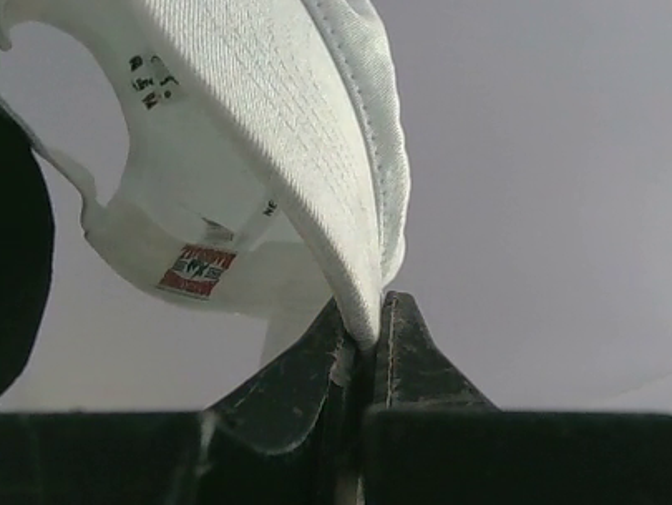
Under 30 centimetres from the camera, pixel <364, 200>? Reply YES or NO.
YES

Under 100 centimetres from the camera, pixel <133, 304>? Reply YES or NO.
YES

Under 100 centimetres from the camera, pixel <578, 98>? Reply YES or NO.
YES

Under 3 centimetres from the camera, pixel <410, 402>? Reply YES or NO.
NO

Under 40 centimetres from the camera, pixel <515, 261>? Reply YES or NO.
NO

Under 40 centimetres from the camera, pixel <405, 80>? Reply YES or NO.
NO

